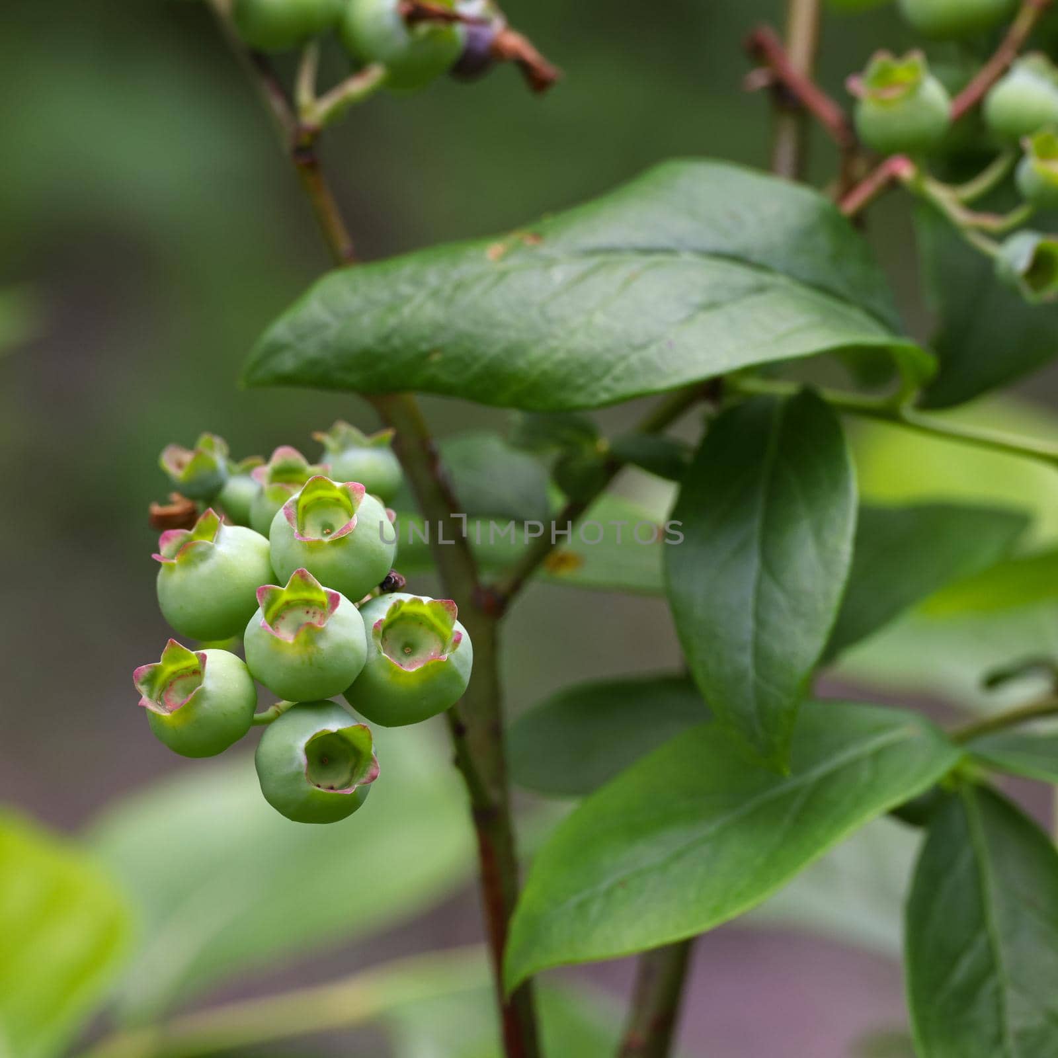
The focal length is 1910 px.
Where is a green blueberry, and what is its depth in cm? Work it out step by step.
Location: (305, 639)
Edges: (274, 584), (331, 696)
Size in the image = sqrt((331 - 274)^2 + (696 - 584)^2) = 126 px
Actual size ≈ 1.0 cm
Depth = focal length * actual size / size in the image = 1910 * 1.0 / 126 = 15.2 cm
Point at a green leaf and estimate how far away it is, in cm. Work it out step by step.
Location: (599, 299)
Edges: (255, 352), (874, 262)
Size in the image = sqrt((874 - 255)^2 + (352 - 262)^2) = 626 px
Actual size ≈ 6.3 cm
Depth = focal length * actual size / size in the image = 1910 * 6.3 / 626 = 19.2 cm
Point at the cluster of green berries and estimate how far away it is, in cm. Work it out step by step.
Location: (295, 619)
Edges: (273, 454), (327, 822)
Size in the image = sqrt((327 - 273)^2 + (822 - 454)^2) = 372 px
Actual size ≈ 3.1 cm
Depth = focal length * actual size / size in the image = 1910 * 3.1 / 372 = 15.9 cm
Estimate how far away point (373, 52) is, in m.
0.204
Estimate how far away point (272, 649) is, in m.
0.154
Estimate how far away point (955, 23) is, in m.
0.228
